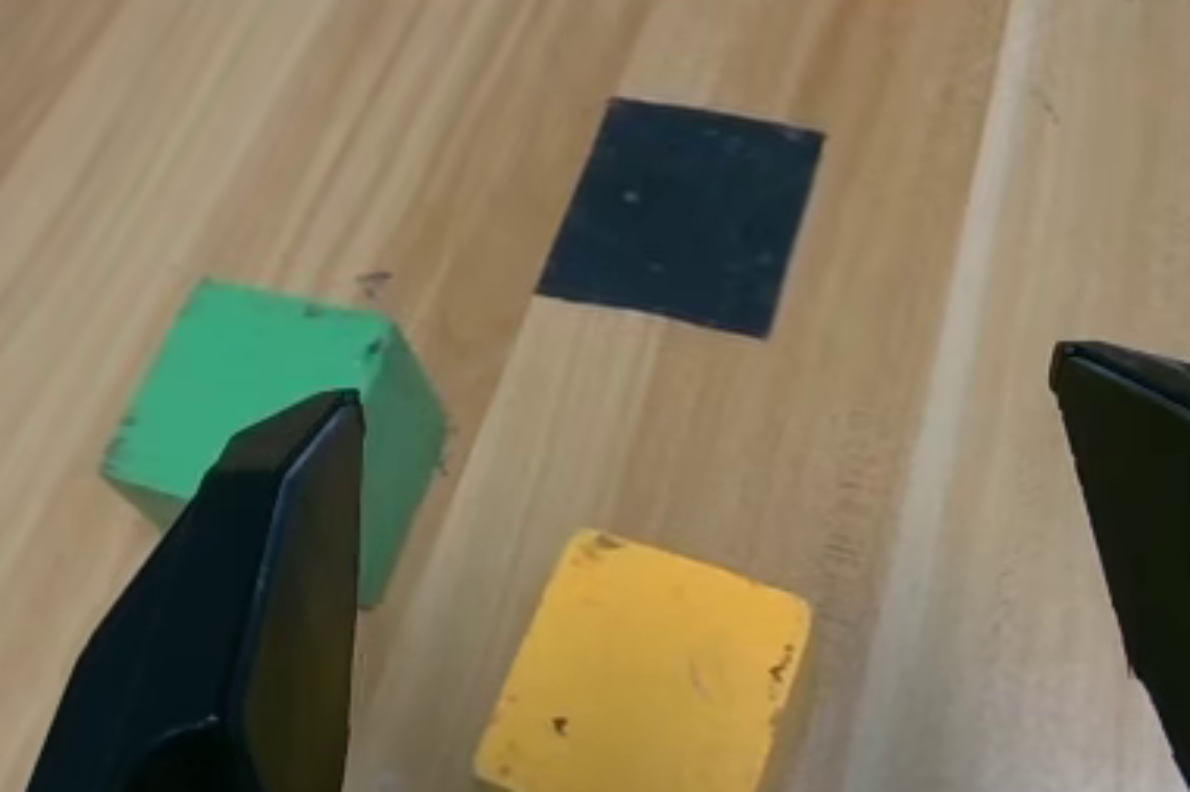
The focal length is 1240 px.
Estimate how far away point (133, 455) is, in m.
0.211
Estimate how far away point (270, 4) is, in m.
0.316
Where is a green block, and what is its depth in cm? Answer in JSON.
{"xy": [242, 355], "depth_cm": 21.7}
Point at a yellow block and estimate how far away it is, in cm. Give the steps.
Location: (646, 690)
Opposite edges: (514, 660), (770, 753)
Size in the image = √((770 - 514)² + (753 - 660)²) = 272 px
Physical size ≈ 3.9 cm
Distance from the camera = focal length · physical size / size in the image = 1240 · 3.9 / 272 = 17.8 cm
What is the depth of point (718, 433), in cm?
24.0
